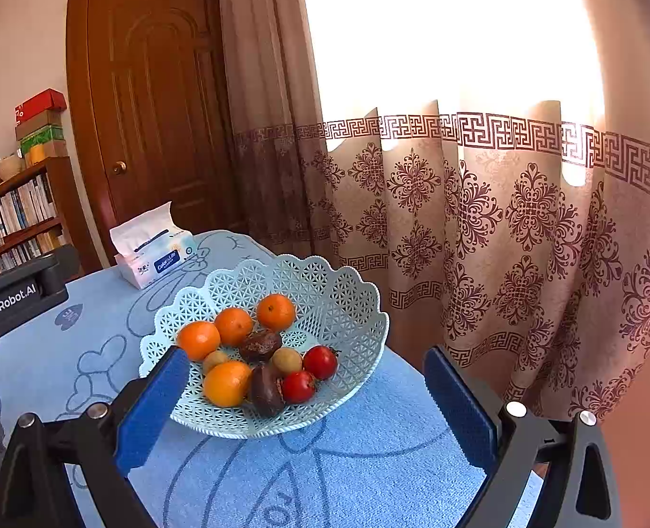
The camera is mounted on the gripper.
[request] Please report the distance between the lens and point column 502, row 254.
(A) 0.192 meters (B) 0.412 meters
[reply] B
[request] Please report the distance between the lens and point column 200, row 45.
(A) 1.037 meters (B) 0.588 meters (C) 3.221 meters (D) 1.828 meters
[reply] A
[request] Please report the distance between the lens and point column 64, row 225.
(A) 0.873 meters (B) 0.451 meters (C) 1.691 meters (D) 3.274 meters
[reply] A
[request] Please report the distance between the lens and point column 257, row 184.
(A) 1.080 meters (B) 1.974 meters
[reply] A
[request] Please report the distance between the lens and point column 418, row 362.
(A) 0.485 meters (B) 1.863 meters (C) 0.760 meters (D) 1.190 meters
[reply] C
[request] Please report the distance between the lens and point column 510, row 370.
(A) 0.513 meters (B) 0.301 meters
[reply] A
